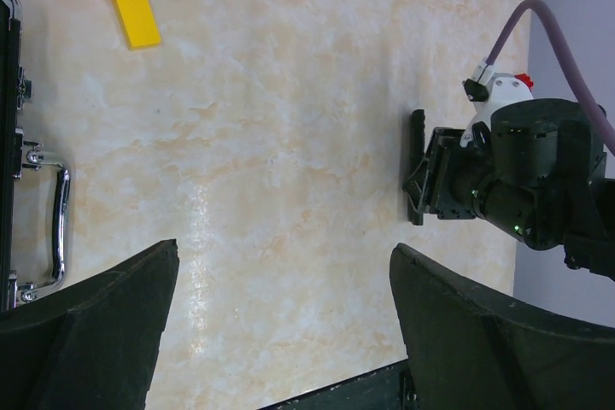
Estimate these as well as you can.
Camera view: the yellow block left or right of the gripper? -> left
Need depth of the yellow block from the camera. [centimeters] -> 29.4 centimeters
